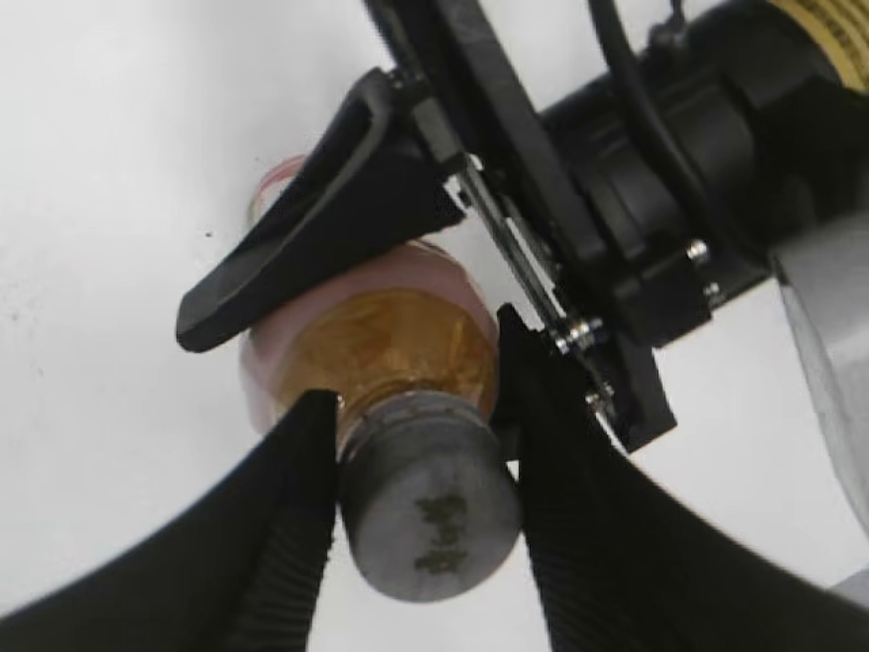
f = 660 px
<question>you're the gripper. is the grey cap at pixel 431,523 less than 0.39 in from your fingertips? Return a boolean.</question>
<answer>false</answer>
